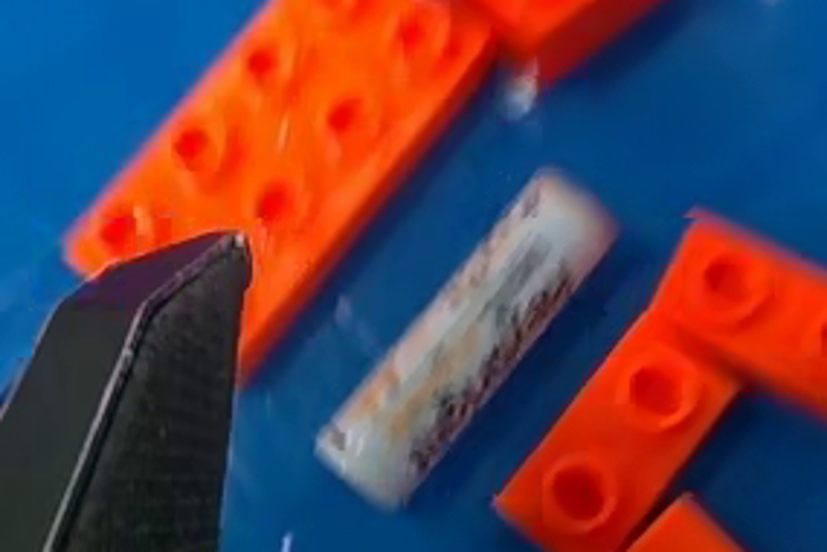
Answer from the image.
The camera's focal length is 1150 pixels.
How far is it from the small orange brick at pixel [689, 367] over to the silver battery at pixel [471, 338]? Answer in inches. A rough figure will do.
Estimated: 1 in.
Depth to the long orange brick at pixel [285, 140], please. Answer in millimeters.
The depth is 163 mm.
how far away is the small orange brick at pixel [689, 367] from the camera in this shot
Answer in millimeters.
That's 143 mm.
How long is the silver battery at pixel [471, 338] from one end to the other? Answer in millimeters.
About 50 mm.
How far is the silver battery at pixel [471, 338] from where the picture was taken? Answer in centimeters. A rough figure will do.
That's 15 cm.
